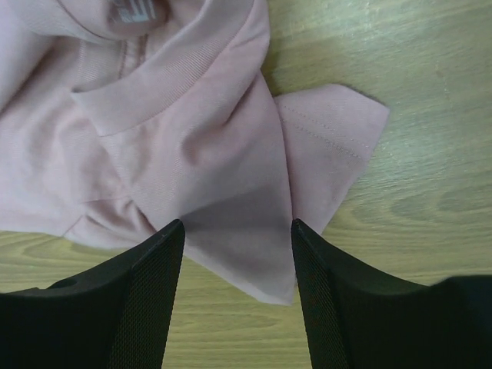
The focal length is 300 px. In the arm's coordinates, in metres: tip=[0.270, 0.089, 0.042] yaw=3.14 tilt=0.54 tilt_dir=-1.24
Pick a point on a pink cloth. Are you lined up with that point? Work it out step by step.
Pink cloth: at (142, 121)
Spot straight below the gripper: (239, 219)
Error right in the picture ≈ -0.047 m
Error up in the picture ≈ 0.050 m
Picture right, in the arm's axes = (cos(yaw), sin(yaw)) = (cos(3.14), sin(3.14)) = (-1.000, 0.002)
Picture up, in the arm's axes = (-sin(yaw), cos(yaw)) = (-0.002, -1.000)
Move = error right · picture right + error up · picture up = -0.047 · (-1.000, 0.002) + 0.050 · (-0.002, -1.000) = (0.047, -0.050) m
Goal = tip + move = (0.270, 0.089) + (0.047, -0.050) = (0.317, 0.039) m
Distance to move = √(0.047² + (-0.050)²) = 0.069 m
Lined up (within 0.02 m)? 0.069 ≥ 0.02, so no
